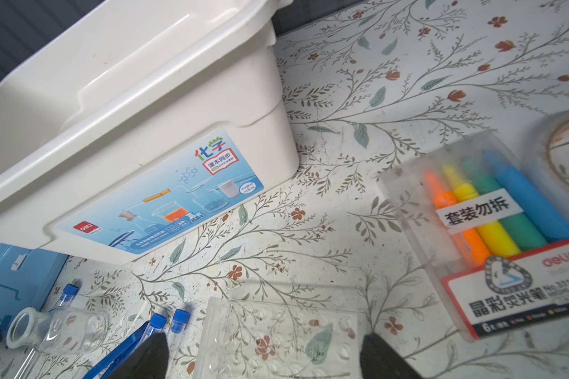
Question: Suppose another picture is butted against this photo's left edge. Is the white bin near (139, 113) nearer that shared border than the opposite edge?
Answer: Yes.

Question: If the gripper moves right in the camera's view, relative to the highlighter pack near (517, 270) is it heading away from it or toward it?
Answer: Toward it.

